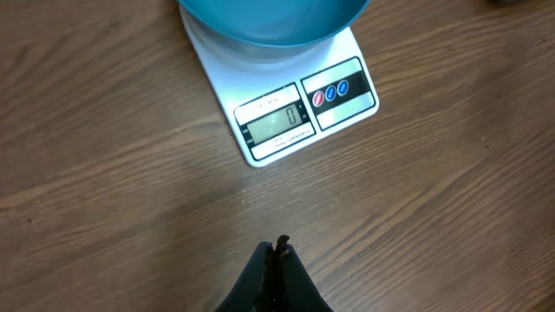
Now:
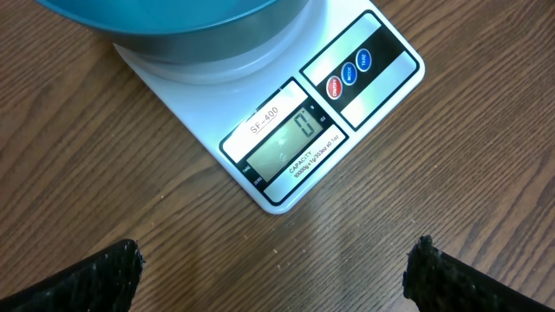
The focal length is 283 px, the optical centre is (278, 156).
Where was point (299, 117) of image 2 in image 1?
[289, 109]
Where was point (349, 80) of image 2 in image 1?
[329, 97]
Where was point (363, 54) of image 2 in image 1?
[344, 83]
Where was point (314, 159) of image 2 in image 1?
[290, 140]
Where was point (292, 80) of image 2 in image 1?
[293, 84]
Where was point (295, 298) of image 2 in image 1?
[247, 224]
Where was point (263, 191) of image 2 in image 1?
[250, 148]
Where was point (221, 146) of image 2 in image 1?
[234, 110]
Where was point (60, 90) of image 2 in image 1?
[126, 28]
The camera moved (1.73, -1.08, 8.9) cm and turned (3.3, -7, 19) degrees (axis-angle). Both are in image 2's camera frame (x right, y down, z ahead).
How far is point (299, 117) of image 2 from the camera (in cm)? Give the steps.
Match in image 1: (289, 109)
Lens distortion: small
With the camera's turn undone = (289, 109) rotated by (-3.3, 7, -19) degrees = (310, 118)
Parallax in x = 310 − 299 = 11 px
Pixels from centre = 310 − 278 = 32 px
Depth = (focal length × move right − pixels from centre × move ahead) ÷ parallax = (283 × 1.73 − 32 × 8.9) ÷ 11 = (489.59 − 284.8) ÷ 11 = 204.79 ÷ 11 = 18.6 cm
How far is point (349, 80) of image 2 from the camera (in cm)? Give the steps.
Match in image 1: (329, 97)
Lens distortion: small
With the camera's turn undone = (329, 97) rotated by (-3.3, 7, -19) degrees = (344, 93)
Parallax in y = 93 − 80 = 13 px
Pixels from centre = 93 − 156 = -63 px
Depth = (focal length × move down − pixels from centre × move ahead) ÷ parallax = (283 × (-1.08) − (-63) × 8.9) ÷ 13 = (-305.64 − (-560.7)) ÷ 13 = 255.06 ÷ 13 = 19.6 cm
